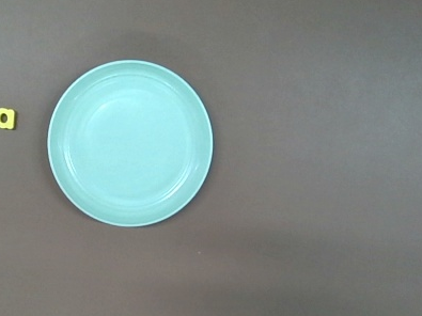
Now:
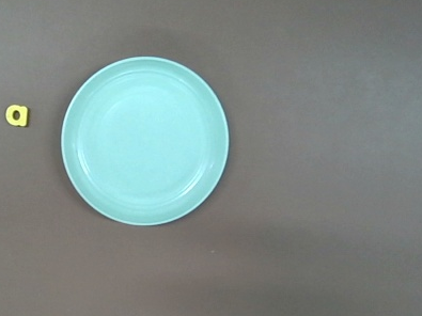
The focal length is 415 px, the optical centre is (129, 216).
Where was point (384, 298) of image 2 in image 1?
[370, 298]
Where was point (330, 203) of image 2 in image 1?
[315, 204]
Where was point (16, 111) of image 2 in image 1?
[3, 114]
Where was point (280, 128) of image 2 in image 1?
[264, 130]
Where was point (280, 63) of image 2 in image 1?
[264, 66]
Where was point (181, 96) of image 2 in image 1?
[165, 99]
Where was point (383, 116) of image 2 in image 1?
[366, 118]
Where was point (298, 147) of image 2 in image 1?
[283, 149]
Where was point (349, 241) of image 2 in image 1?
[335, 242]
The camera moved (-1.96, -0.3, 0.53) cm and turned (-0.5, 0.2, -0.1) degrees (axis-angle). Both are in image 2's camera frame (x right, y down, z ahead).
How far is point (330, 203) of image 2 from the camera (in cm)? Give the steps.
Same point in image 1: (315, 204)
Lens distortion: small
Corrected for the turn = (315, 204) rotated by (0.5, -0.2, 0.1) degrees = (313, 201)
Shift in x = 313 − 330 = -17 px
Pixels from centre = 313 − 129 = 184 px
Depth = (focal length × move right − pixels from centre × move ahead) / shift = (415 × (-1.96) − 184 × 0.53) / (-17) = (-813.4 − 97.52) / (-17) = -910.92 / (-17) = 53.6 cm
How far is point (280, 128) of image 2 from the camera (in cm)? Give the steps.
Same point in image 1: (264, 130)
Lens distortion: small
Corrected for the turn = (264, 130) rotated by (0.5, -0.2, 0.1) degrees = (263, 127)
Shift in x = 263 − 280 = -17 px
Pixels from centre = 263 − 129 = 134 px
Depth = (focal length × move right − pixels from centre × move ahead) / shift = (415 × (-1.96) − 134 × 0.53) / (-17) = (-813.4 − 71.02) / (-17) = -884.42 / (-17) = 52.0 cm
